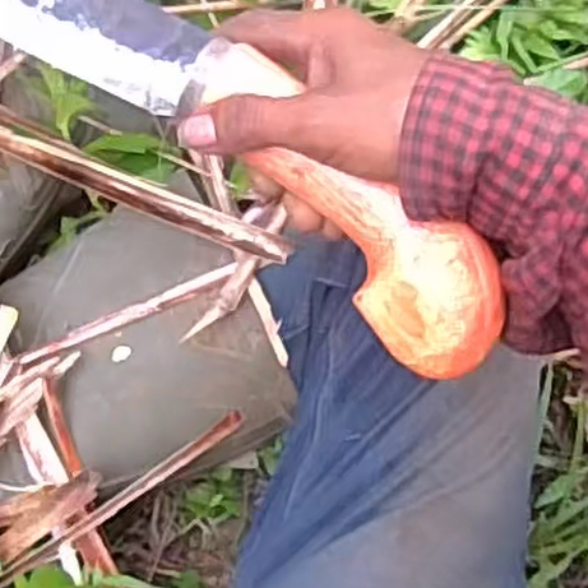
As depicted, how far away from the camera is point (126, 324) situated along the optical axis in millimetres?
503

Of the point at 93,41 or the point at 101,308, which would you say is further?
the point at 101,308

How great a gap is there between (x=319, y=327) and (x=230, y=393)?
0.199 ft

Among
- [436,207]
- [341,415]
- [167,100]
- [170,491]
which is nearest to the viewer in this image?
[436,207]

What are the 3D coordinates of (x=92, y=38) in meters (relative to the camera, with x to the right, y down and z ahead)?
(-0.087, -0.110, 0.384)

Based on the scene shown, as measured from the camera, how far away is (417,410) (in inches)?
18.30

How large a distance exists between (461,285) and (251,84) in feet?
0.364

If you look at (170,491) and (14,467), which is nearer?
(14,467)

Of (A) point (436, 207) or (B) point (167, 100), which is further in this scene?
(B) point (167, 100)

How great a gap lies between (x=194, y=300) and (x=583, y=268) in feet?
0.754

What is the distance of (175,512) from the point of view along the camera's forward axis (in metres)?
0.574

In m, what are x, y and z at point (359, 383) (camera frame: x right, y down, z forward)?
(0.032, 0.044, 0.476)

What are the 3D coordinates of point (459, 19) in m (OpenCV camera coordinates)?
(0.103, -0.171, 0.569)

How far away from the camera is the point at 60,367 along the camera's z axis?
19.52 inches

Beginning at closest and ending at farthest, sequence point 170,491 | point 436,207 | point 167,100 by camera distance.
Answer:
point 436,207
point 167,100
point 170,491

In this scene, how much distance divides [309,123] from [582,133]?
0.092m

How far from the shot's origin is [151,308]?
0.503m

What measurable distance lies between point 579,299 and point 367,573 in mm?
189

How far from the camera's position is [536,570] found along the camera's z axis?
56.2 centimetres

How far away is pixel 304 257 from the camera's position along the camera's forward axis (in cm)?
48.3

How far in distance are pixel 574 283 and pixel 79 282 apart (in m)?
0.294

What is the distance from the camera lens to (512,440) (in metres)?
0.471

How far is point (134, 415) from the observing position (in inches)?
19.89
